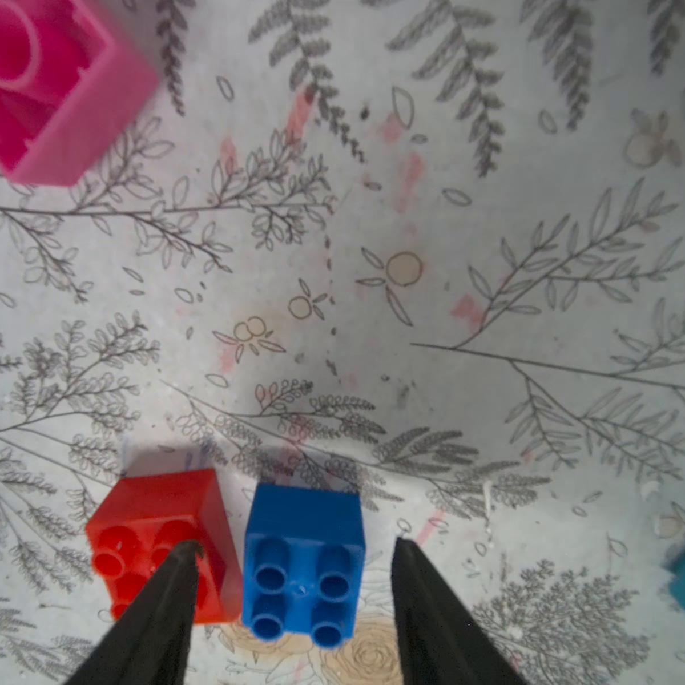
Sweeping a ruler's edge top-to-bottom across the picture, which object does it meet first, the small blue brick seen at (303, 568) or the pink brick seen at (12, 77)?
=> the pink brick
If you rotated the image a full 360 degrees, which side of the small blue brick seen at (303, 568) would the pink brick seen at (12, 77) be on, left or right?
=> left
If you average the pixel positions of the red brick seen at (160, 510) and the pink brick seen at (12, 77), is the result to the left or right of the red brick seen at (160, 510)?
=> left
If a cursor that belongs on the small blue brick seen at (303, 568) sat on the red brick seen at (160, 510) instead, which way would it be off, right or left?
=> left
